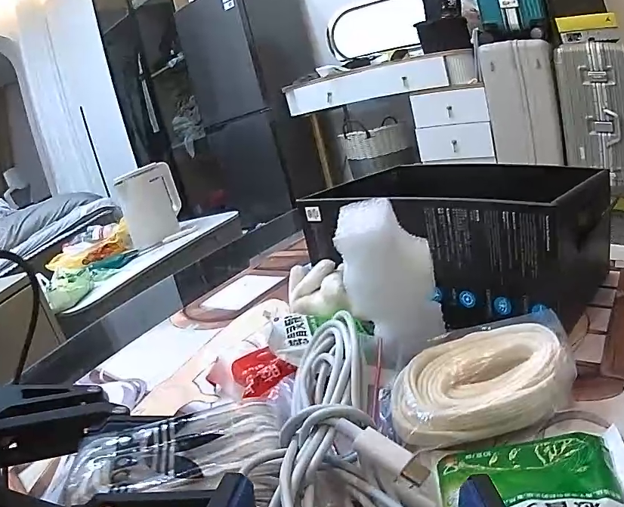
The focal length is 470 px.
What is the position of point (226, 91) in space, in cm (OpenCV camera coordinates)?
(-48.3, -93.0, 247.5)

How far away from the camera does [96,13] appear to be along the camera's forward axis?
9.323 ft

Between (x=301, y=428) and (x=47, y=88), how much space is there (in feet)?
13.35

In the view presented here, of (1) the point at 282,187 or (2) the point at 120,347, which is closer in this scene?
(2) the point at 120,347

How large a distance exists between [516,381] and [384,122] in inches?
96.94

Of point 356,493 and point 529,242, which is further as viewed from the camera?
point 529,242

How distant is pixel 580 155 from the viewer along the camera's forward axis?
1.66 metres

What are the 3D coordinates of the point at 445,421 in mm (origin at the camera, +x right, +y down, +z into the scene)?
(50, 62, 161)

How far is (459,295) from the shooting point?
9.59 inches

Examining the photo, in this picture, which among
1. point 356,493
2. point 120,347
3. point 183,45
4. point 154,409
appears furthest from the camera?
point 183,45

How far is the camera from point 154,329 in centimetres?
37.9

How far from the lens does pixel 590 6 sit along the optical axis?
1.49m

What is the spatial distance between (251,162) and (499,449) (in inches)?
100.29

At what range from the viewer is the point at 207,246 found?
1223 mm

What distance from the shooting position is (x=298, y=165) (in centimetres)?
252.4

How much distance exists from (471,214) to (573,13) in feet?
6.37

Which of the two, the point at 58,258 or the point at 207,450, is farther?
the point at 58,258

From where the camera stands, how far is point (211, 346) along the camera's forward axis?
31.4cm

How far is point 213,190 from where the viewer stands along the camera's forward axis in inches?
115.45

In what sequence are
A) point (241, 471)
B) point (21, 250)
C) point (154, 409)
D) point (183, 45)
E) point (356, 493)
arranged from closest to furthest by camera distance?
1. point (356, 493)
2. point (241, 471)
3. point (154, 409)
4. point (21, 250)
5. point (183, 45)

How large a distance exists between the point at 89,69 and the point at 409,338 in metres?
3.69

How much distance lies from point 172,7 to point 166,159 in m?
1.06

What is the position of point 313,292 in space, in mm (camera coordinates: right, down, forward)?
(1, 24, 280)
